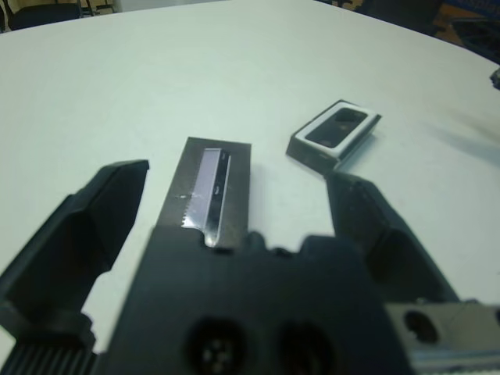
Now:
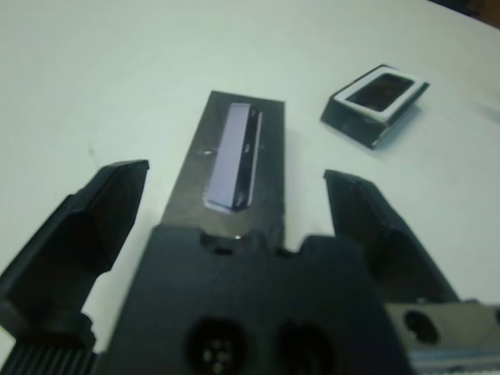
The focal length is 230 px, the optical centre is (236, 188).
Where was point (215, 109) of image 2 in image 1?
[191, 154]
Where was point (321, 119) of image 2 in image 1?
[286, 154]
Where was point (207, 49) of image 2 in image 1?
[187, 91]
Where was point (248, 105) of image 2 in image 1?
[219, 149]
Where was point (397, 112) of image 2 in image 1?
[349, 147]
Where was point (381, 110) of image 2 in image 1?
[334, 146]
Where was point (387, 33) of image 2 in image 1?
[350, 64]
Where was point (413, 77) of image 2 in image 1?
[367, 111]
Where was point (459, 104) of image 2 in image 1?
[412, 129]
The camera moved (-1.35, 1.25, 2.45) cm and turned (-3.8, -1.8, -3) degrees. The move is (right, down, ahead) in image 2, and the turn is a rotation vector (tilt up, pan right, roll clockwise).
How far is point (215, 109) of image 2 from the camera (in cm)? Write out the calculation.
Same point in image 1: (191, 154)
Lens distortion: small
Without the rotation = (191, 154) rotated by (3.8, 1.8, 3) degrees = (200, 136)
Parallax in y = 136 − 109 = 27 px
Pixels from centre = 136 − 188 = -52 px
Depth = (focal length × move down − pixels from centre × move ahead) / parallax = (230 × 1.25 − (-52) × 2.45) / 27 = (287.5 − (-127.4)) / 27 = 414.9 / 27 = 15.4 cm
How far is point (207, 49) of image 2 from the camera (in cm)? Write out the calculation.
Same point in image 1: (187, 91)
Lens distortion: small
Without the rotation = (187, 91) rotated by (3.8, 1.8, 3) degrees = (199, 71)
Parallax in y = 71 − 49 = 22 px
Pixels from centre = 71 − 188 = -117 px
Depth = (focal length × move down − pixels from centre × move ahead) / parallax = (230 × 1.25 − (-117) × 2.45) / 22 = (287.5 − (-286.65)) / 22 = 574.15 / 22 = 26.1 cm
